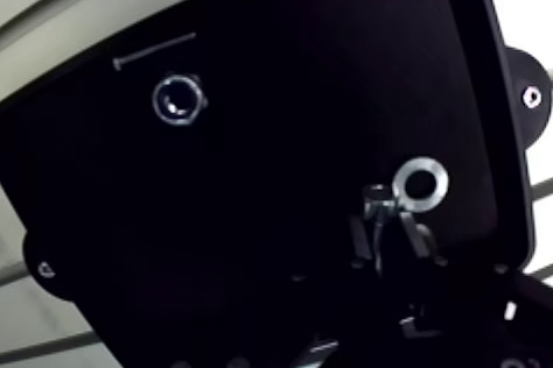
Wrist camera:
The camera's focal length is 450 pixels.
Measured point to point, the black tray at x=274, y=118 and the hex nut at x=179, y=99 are 3.5 cm apart.
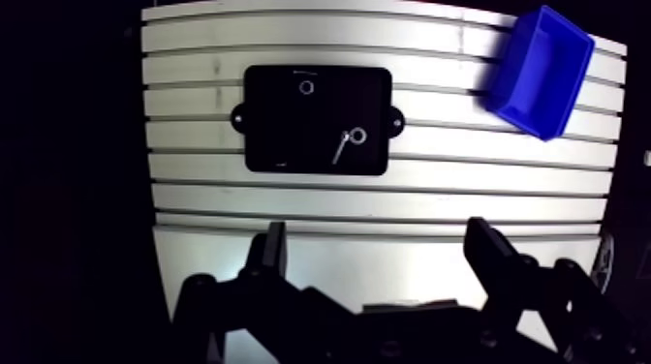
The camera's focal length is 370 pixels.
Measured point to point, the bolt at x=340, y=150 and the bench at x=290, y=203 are 11.2 cm apart.
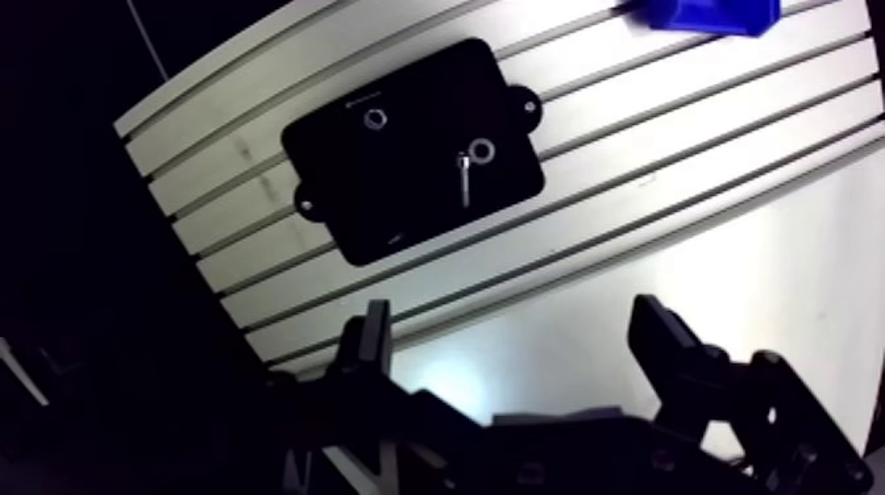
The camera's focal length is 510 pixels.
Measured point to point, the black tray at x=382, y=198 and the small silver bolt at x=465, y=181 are 7.6 cm apart.
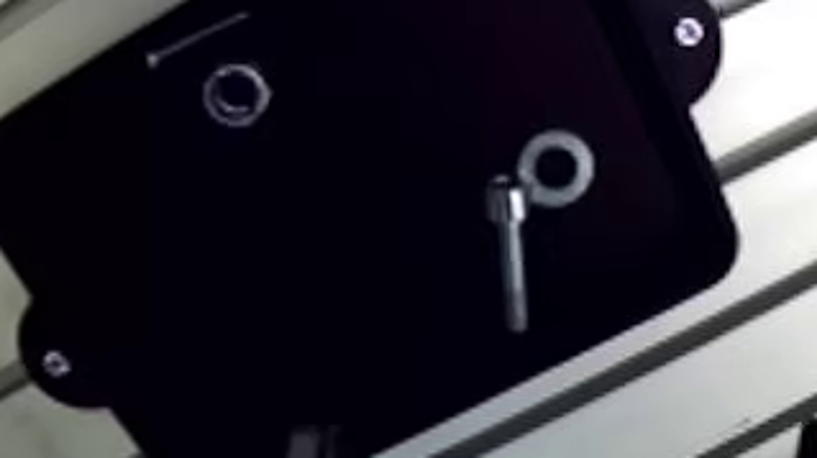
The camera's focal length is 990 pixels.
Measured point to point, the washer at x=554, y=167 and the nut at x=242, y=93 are 9.5 cm apart.
